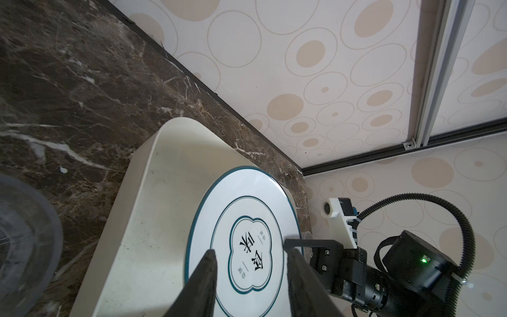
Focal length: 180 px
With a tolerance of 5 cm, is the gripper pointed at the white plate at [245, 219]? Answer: No
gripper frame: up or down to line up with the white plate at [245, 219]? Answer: Down
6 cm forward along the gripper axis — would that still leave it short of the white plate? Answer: Yes
